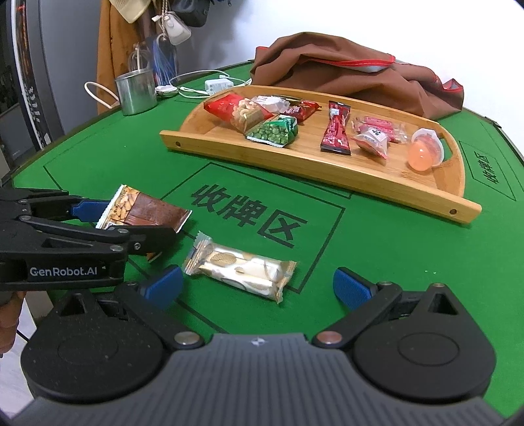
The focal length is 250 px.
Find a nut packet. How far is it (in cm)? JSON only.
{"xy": [261, 275], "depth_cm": 14.7}
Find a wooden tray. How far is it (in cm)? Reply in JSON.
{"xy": [435, 191], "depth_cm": 18.1}
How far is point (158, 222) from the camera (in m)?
0.176
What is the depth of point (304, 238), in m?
0.187
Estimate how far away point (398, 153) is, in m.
0.267
